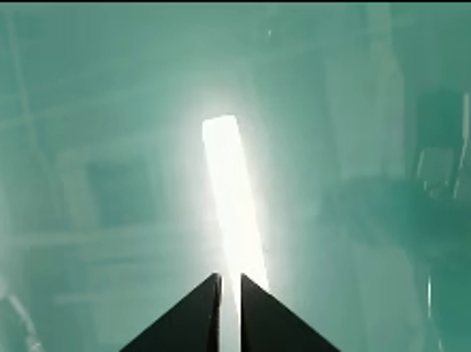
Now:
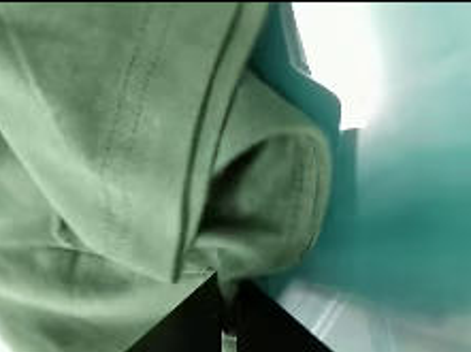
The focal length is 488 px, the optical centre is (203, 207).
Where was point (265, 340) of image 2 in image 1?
on the gripper
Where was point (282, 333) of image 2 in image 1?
on the gripper
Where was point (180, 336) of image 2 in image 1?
on the gripper
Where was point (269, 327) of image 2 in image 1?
on the gripper
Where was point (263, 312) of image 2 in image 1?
on the gripper
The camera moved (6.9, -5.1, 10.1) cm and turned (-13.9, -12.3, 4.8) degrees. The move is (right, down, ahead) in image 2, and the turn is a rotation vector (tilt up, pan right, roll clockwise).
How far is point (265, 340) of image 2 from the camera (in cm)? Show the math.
Match in image 1: it moves with the camera, so can't triangulate
Depth: about 11.5 cm
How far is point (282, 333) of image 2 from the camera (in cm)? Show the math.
Match in image 1: it moves with the camera, so can't triangulate
Depth: about 11.8 cm
